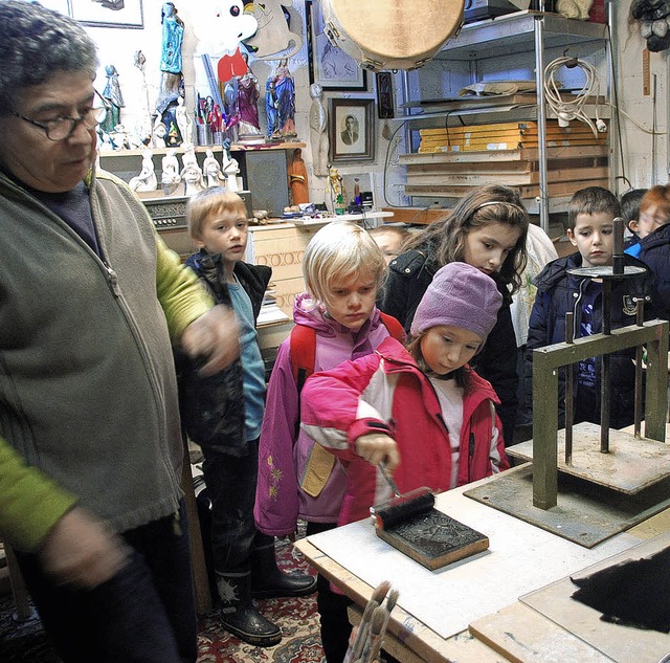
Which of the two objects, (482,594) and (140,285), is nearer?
(482,594)

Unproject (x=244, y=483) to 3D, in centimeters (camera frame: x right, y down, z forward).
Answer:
(-29, 49, 230)

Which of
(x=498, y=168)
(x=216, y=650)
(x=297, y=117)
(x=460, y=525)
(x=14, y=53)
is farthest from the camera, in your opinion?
(x=297, y=117)

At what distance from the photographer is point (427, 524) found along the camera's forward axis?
1.28m

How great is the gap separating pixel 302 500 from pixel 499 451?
1.67ft

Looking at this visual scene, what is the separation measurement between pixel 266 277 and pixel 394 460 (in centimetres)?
139

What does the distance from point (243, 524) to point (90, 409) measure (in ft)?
4.08

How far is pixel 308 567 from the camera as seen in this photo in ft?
9.16

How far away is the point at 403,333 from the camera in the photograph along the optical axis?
201 centimetres

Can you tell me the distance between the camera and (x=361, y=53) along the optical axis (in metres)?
2.76

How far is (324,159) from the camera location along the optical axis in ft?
17.0

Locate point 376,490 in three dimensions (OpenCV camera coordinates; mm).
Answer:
(89, 343, 1543)

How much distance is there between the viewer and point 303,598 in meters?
2.54

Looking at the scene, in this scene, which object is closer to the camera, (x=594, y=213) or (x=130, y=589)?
(x=130, y=589)

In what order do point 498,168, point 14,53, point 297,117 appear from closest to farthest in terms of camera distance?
1. point 14,53
2. point 498,168
3. point 297,117

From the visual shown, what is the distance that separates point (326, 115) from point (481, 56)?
130cm

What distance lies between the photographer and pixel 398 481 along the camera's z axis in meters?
1.54

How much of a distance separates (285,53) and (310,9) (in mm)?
534

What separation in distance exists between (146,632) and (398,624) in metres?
0.45

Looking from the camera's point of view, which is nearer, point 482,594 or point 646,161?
point 482,594

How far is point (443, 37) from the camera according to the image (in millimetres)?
2785

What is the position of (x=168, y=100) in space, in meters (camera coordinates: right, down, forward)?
(-1.02, -1.42, 4.38)

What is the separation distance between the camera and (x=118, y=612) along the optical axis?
1.18 meters
